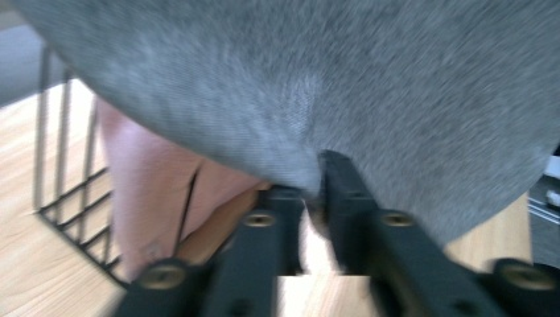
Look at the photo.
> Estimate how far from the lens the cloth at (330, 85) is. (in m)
Approx. 0.118 m.
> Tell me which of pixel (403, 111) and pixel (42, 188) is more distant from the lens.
Pixel (42, 188).
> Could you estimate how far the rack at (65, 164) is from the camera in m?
Approx. 0.303 m.
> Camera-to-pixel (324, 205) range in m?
Approx. 0.095 m.
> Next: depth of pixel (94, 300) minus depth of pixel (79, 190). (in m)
Approx. -0.064 m.
